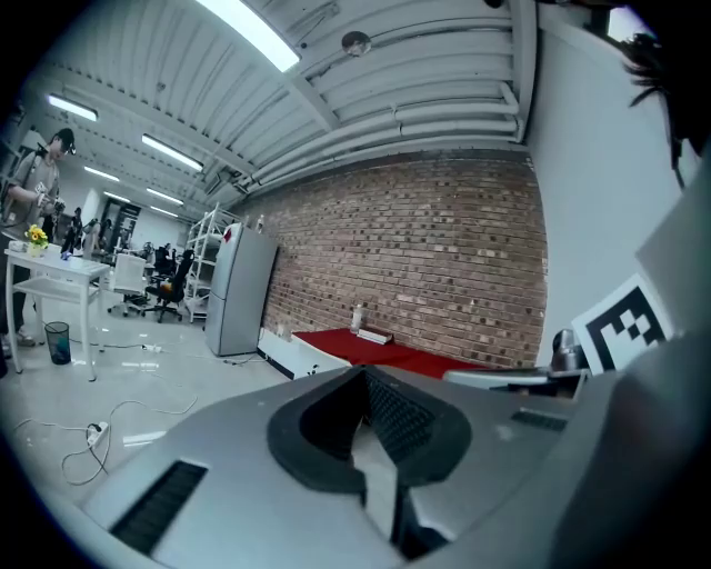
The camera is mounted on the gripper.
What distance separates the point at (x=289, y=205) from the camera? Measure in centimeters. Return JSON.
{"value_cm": 214.4}
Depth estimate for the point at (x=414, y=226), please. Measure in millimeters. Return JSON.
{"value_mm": 1279}
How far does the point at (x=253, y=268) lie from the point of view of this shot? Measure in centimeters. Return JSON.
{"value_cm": 176.3}
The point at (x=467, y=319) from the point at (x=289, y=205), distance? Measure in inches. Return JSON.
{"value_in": 96.8}
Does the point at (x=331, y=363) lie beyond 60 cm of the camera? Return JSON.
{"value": true}
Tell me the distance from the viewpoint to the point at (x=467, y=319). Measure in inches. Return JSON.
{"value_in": 39.8}
